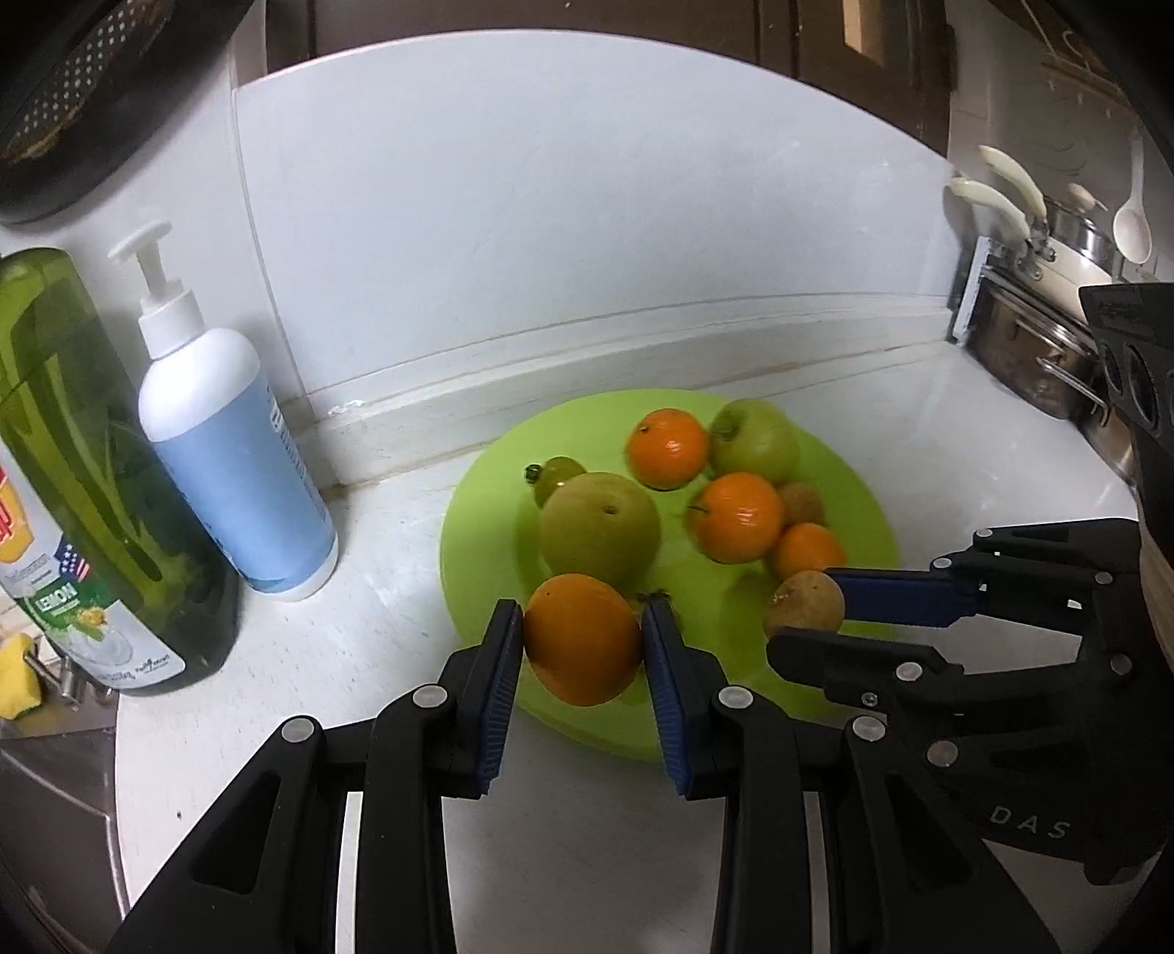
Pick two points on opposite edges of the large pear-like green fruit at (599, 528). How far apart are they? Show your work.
Physical size: about 4.7 cm
Endpoints: (540, 510), (658, 547)
Size in the image = sqrt((658 - 540)^2 + (547 - 510)^2) = 124 px
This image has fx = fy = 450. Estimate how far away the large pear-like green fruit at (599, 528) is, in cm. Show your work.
Distance = focal length * physical size / size in the image = 450 * 4.7 / 124 = 17.1 cm
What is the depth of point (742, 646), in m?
0.17
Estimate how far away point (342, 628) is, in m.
0.18
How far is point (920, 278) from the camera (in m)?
0.37
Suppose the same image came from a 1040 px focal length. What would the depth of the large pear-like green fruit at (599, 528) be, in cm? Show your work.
Distance = focal length * physical size / size in the image = 1040 * 4.7 / 124 = 39.4 cm
